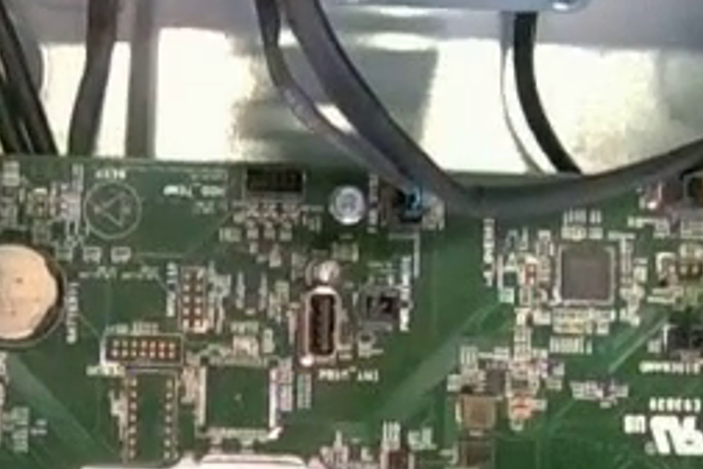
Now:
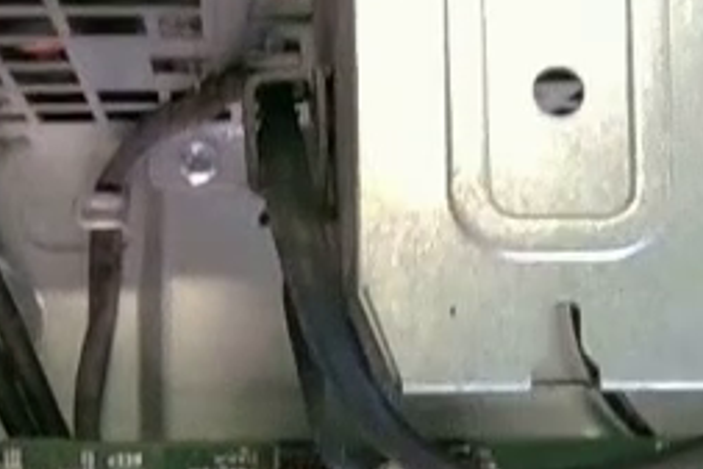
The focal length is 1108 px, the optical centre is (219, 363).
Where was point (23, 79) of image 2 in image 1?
out of view
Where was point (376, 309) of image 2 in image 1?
out of view
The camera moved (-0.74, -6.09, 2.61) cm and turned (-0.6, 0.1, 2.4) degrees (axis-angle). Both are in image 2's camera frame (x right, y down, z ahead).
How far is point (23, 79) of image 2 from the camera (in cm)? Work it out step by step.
Match in image 1: out of view, so can't triangulate
Depth ≈ 18.7 cm
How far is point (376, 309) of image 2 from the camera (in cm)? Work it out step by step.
Match in image 1: out of view, so can't triangulate
Depth ≈ 13.0 cm
